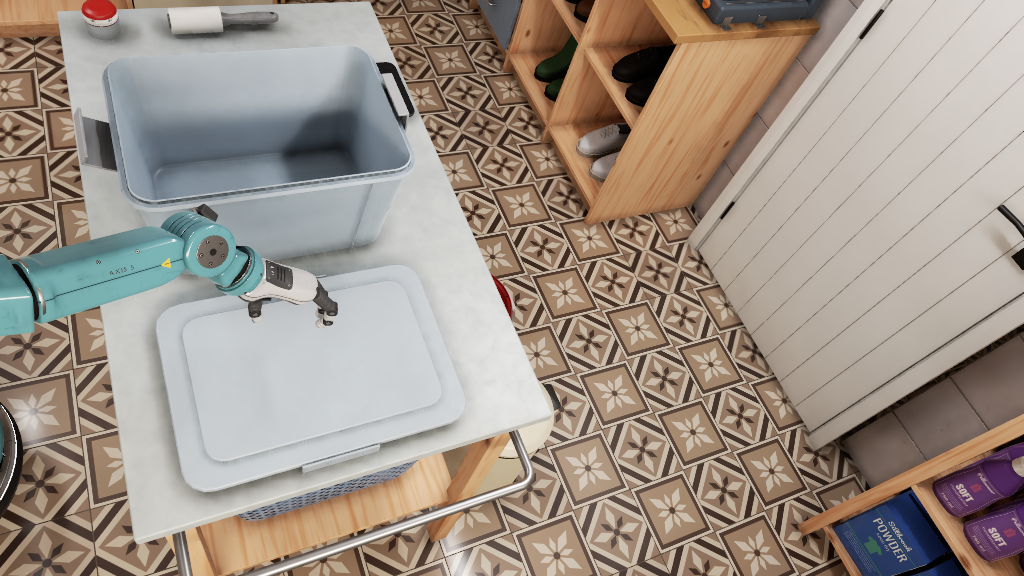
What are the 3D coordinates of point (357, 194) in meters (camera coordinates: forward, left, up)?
(1.178, 0.253, 0.153)

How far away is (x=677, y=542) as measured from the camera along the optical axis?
2113 mm

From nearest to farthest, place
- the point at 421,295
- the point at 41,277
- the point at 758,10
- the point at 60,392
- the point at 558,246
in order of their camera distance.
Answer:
the point at 41,277
the point at 421,295
the point at 60,392
the point at 758,10
the point at 558,246

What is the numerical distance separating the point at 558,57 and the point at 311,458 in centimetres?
227.8

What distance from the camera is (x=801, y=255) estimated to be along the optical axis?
2.32 metres

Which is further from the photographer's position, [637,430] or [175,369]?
[637,430]

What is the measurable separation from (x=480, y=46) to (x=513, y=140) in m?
0.56

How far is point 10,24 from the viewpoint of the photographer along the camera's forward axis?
8.029 ft

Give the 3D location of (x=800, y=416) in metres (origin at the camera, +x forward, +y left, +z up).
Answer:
(2.462, -0.989, -0.440)

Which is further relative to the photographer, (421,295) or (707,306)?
(707,306)

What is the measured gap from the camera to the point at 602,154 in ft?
9.14

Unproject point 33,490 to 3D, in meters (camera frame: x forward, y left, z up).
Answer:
(1.772, 1.180, -0.500)

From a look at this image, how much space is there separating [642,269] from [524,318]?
1.759ft

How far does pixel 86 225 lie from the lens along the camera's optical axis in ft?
7.22

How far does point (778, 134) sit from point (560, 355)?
99.5 cm

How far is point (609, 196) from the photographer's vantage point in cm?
260.4

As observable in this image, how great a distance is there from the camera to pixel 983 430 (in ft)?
6.54

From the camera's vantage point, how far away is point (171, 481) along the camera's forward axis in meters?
1.04

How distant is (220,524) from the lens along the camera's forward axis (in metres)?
1.54

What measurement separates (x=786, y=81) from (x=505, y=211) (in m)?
1.05

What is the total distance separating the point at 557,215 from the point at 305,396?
171.7cm

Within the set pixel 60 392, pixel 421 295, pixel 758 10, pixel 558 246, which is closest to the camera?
pixel 421 295

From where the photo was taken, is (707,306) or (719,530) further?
(707,306)
